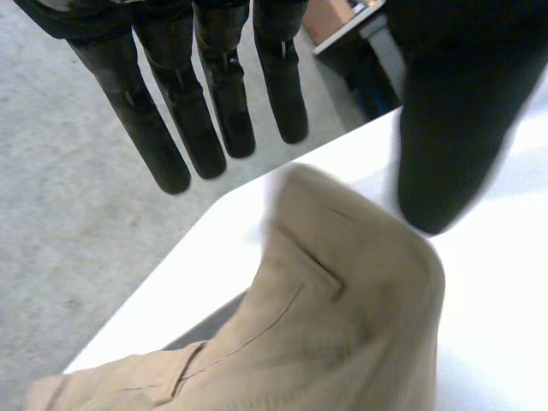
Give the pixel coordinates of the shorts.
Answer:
(342,325)

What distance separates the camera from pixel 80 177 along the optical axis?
2.288 feet

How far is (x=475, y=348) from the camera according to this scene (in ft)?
0.570

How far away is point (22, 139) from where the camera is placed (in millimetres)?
640

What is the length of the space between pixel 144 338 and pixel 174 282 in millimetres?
131

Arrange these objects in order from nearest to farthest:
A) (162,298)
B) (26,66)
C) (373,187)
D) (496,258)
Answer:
(496,258)
(373,187)
(162,298)
(26,66)

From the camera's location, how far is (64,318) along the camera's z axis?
2.007ft

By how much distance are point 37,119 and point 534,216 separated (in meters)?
0.809

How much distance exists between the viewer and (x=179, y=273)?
1.996 ft

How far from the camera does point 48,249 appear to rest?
0.623 metres

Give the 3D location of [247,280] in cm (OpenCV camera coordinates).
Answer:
(-3.4, 8.8, 41.0)

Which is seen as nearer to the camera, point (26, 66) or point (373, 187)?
point (373, 187)

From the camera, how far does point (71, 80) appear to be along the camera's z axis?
73.5cm

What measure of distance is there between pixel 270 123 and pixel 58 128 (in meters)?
0.681

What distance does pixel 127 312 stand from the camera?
2.051 ft

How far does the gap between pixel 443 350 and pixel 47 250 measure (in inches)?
26.72

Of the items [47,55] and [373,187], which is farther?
[47,55]

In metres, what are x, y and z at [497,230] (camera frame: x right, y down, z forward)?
(0.156, 0.016, 0.233)
